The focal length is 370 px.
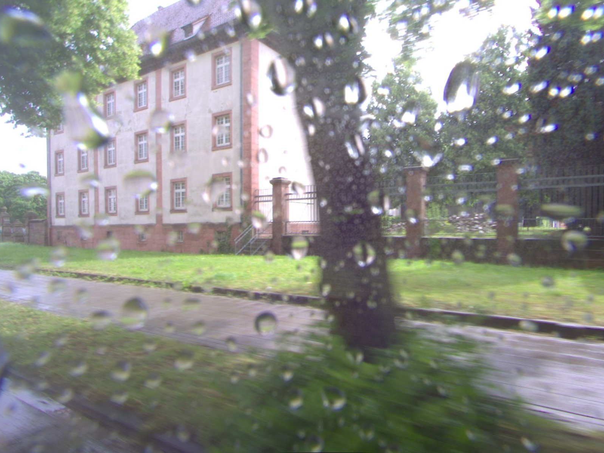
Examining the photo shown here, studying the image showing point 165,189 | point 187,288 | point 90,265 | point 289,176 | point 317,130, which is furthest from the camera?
point 165,189

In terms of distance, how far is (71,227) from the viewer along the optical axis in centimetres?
3086

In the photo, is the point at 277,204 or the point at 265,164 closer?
the point at 277,204

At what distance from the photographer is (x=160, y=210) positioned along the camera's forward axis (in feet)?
79.8

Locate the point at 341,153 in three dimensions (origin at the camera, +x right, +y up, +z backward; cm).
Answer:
(26, 46, -244)

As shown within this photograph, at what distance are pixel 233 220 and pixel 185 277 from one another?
11013 millimetres

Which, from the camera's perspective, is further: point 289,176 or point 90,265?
point 289,176

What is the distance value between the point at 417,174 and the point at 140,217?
18.9 m

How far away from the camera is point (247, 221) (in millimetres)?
19974

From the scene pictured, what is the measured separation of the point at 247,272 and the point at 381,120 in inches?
334

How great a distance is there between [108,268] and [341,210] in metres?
11.8

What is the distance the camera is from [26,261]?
50.5 feet

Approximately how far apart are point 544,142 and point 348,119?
13.7m

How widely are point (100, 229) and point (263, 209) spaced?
594 inches

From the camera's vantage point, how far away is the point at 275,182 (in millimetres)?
18659

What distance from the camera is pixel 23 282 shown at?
10.7 meters

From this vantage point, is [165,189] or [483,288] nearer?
[483,288]

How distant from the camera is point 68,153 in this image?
31.3 m

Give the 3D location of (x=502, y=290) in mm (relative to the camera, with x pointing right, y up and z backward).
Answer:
(3790, -1161, -6763)

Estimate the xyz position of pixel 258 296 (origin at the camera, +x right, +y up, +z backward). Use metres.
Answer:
(-0.88, -1.36, -7.58)

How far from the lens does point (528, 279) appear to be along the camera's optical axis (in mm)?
8239

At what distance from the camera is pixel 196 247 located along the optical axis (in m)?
22.3

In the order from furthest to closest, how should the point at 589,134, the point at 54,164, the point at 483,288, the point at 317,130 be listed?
the point at 54,164, the point at 589,134, the point at 483,288, the point at 317,130
